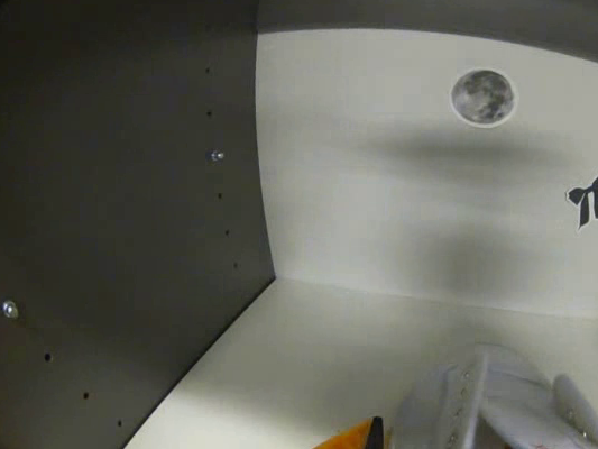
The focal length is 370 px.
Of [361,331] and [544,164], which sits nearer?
[544,164]

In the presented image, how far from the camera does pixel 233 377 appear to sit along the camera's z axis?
0.669 ft

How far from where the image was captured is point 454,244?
9.48 inches

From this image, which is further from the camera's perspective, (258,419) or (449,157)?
(449,157)

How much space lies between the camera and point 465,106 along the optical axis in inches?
7.26

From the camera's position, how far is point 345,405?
0.176m

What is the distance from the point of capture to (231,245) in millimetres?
265

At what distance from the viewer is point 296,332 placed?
24.9 centimetres

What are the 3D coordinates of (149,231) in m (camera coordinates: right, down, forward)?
(-0.082, 0.002, 0.181)

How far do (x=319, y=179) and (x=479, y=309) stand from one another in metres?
0.176

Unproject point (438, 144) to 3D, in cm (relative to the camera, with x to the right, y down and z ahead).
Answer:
(8.2, -5.8, 20.5)

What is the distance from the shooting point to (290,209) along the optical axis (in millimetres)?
284

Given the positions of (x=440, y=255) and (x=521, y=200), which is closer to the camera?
(x=521, y=200)

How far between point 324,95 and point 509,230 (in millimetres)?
164

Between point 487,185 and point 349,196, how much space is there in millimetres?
96

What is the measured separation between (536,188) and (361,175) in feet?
0.385

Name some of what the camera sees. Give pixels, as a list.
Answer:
- white shoe [450, 422]

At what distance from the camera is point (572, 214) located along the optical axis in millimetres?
187
